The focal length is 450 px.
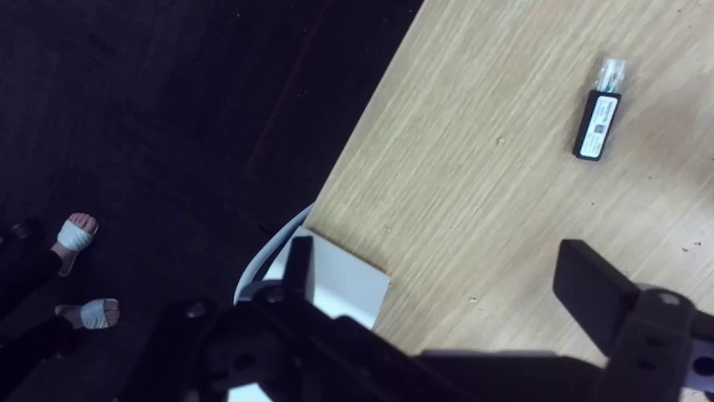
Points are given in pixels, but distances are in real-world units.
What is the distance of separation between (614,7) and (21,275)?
4.681ft

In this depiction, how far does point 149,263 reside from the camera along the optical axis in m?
1.296

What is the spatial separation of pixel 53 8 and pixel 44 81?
0.194m

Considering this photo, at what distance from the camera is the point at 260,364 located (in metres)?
0.116

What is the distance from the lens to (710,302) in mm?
282

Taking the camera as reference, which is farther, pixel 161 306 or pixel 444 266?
pixel 161 306

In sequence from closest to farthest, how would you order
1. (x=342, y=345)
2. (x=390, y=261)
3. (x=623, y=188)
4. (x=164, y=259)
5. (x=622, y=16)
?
(x=342, y=345) → (x=622, y=16) → (x=623, y=188) → (x=390, y=261) → (x=164, y=259)

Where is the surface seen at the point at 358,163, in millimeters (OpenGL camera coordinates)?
(1, 26, -302)

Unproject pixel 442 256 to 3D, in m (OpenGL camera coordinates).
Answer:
(0.058, -0.038, -0.305)

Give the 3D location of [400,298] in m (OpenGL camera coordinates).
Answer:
(0.031, -0.070, -0.320)

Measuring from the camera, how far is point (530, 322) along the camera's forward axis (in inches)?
12.04

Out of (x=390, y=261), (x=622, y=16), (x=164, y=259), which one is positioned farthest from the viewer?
(x=164, y=259)

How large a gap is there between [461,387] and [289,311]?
47 mm

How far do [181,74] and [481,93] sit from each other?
1033mm

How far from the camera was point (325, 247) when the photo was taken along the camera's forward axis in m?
0.298

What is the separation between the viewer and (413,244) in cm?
30.7

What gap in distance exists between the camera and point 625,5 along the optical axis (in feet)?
0.811

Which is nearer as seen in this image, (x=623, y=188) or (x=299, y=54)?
(x=623, y=188)

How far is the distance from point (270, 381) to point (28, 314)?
67.15 inches

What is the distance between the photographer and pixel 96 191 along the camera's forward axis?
1.273 m

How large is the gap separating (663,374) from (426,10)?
0.238 meters

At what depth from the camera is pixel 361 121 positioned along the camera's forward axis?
0.295 meters

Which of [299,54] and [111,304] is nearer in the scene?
[299,54]
